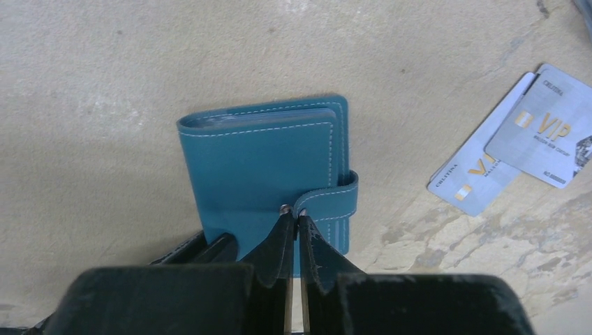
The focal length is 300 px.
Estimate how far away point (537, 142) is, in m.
0.19
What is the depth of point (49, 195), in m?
0.15
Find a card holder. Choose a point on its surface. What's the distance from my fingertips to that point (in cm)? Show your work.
Where the fingertips would meet: at (297, 225), depth ≈ 14.8 cm
Card holder: at (266, 150), depth ≈ 14.1 cm
Forward = object depth − fingertip depth = 14.1 − 14.8 = -0.7 cm
Right of the fingertips ≈ -1.4 cm
Down from the fingertips ≈ -3.6 cm
Straight-line distance = √(forward² + right² + down²) = √((-0.7)² + (-1.4)² + (-3.6)²) = 3.9 cm
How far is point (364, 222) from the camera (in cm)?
19.7
